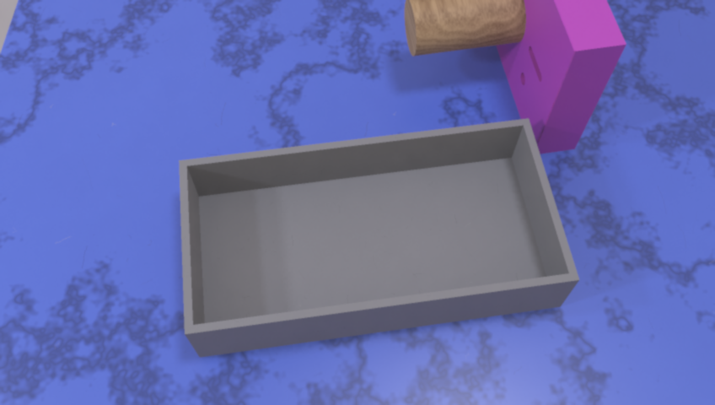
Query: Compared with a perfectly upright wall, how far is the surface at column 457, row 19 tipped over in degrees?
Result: 52
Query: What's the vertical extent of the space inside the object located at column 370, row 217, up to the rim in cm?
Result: 3
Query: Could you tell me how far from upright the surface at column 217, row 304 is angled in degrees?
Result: 90
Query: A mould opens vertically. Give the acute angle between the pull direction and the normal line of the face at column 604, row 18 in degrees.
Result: 0
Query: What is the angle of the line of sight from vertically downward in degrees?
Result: 29
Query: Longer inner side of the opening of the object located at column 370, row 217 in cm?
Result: 19
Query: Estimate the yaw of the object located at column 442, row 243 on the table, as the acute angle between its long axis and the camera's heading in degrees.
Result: 81
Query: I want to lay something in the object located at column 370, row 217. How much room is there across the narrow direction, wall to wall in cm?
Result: 9
